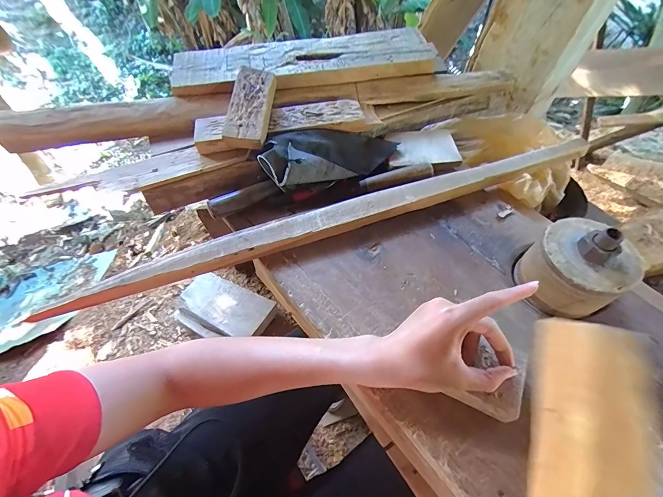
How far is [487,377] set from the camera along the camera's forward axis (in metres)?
0.30

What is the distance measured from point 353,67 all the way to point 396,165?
0.632ft

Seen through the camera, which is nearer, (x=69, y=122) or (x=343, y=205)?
(x=343, y=205)

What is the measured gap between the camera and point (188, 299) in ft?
3.98

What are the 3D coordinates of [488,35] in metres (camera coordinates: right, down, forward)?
(0.303, -0.413, 0.610)

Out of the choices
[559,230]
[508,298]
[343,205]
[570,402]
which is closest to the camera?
[570,402]

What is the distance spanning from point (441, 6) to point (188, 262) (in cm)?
76.9

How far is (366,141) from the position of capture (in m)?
0.53

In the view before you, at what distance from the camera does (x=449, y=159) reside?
20.86 inches

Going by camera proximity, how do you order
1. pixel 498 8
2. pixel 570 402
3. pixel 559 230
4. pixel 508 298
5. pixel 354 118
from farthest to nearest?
pixel 498 8, pixel 354 118, pixel 559 230, pixel 508 298, pixel 570 402

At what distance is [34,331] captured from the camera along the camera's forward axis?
136.1 cm

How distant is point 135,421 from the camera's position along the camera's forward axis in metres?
0.34

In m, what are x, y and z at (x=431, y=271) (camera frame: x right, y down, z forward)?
(0.137, 0.032, 0.431)

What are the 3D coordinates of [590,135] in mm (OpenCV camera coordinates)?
(1513, -663, 1846)

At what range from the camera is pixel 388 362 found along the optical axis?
0.31 m

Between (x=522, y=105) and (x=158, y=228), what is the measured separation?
2.46 metres

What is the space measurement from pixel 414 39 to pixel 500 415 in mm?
611

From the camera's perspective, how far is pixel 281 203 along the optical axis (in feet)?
1.64

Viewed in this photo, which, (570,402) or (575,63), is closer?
(570,402)

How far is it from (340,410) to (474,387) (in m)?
0.80

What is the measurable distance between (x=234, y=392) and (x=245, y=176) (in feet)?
1.05

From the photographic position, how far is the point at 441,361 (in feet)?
0.96
